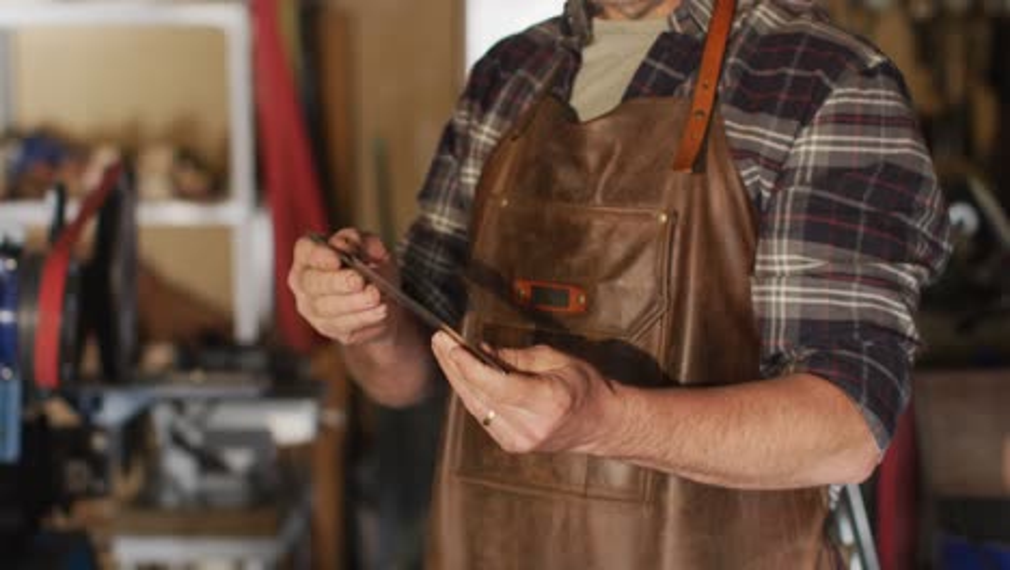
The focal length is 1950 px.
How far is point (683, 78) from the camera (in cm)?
193.6
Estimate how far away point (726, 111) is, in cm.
189.6
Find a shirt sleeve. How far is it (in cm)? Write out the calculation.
Position in the image: (853, 249)
Opposite edges: (870, 68), (879, 443)
Span in pixels = √((879 − 870)² + (443 − 68)²) = 375 px
True span ≈ 35.0 cm
Depth = focal length × true span ÷ span in pixels = 1950 × 35.0 ÷ 375 = 182.0 cm
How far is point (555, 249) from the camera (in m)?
1.937
